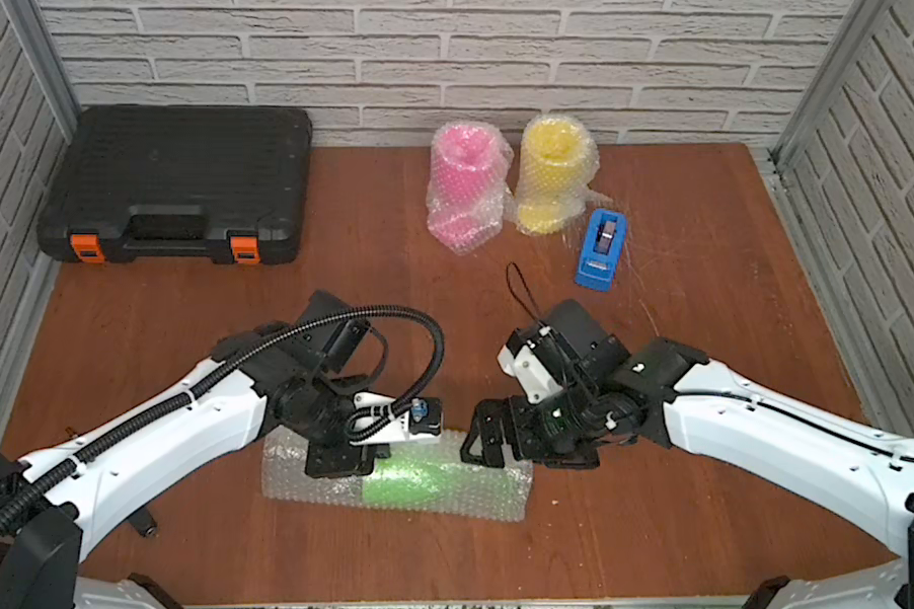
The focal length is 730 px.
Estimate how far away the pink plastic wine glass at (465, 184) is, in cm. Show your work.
Edges: (459, 243), (471, 124)
True size ≈ 17.7 cm
Size in the image = sqrt((471 - 459)^2 + (243 - 124)^2) = 120 px
Distance = focal length * true size / size in the image = 730 * 17.7 / 120 = 107.7 cm
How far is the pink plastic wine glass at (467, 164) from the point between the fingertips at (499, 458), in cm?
37.6
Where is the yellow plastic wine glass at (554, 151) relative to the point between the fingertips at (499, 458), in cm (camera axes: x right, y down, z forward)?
11.2, -36.7, 23.4
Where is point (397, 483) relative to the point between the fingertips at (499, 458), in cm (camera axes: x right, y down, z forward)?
-11.3, 2.5, -0.9
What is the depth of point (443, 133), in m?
1.015
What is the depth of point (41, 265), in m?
1.127
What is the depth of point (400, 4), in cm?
106.3
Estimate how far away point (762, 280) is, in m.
1.071
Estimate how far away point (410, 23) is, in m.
1.083
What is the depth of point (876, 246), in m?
1.040
